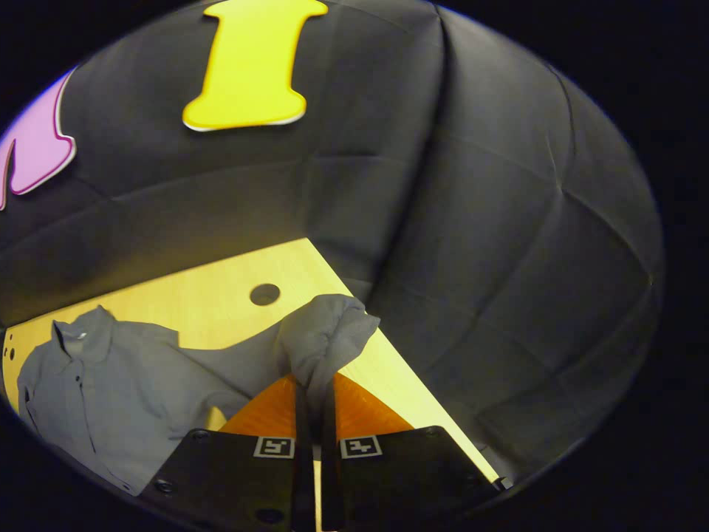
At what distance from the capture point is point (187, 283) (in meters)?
0.273

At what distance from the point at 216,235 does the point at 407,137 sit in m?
0.363

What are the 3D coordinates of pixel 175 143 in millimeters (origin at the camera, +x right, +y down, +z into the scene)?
(-186, -159, 172)

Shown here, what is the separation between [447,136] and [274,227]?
36.8cm

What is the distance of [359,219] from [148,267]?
1.317ft

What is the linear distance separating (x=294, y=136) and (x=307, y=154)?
0.039 m

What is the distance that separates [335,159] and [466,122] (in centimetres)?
26.4

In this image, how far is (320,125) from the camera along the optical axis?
25.6 cm

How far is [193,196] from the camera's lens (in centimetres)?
24.6

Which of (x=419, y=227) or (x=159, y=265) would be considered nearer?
(x=159, y=265)

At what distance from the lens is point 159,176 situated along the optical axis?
0.627ft

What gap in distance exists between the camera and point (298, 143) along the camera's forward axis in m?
0.265

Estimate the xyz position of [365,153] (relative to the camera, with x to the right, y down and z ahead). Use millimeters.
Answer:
(24, -196, 330)

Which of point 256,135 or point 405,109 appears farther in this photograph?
point 405,109

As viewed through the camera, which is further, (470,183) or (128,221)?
(470,183)

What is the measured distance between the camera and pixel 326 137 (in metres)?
0.276

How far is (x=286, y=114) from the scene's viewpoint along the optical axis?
221 mm

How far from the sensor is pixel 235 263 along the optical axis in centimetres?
31.6

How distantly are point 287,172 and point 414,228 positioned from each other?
11.81 inches

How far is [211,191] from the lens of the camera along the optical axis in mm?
256

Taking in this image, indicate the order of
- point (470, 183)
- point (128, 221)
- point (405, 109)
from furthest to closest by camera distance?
point (470, 183) > point (405, 109) > point (128, 221)

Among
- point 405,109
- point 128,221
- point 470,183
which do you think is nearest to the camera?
point 128,221

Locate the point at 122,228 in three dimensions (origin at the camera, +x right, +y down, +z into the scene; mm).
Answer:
(-312, -64, 205)
